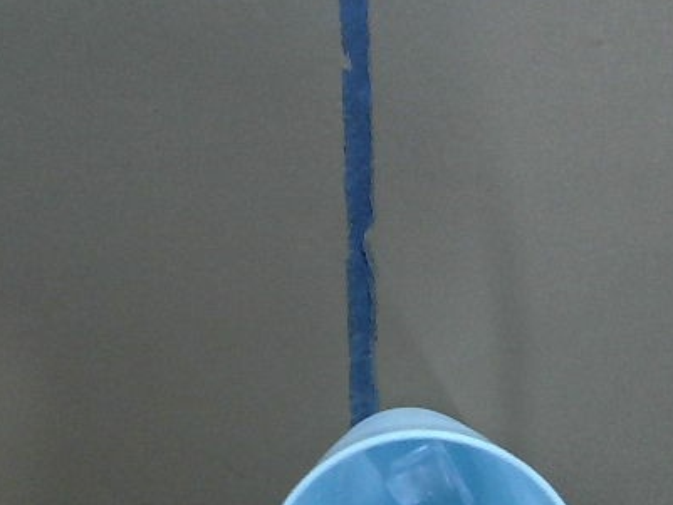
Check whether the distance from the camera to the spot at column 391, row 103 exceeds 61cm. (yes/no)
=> no
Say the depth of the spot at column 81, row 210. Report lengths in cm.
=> 26cm
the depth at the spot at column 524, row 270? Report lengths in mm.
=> 255mm
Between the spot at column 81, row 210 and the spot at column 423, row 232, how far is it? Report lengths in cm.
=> 12cm
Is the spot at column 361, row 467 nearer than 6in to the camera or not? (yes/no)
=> no
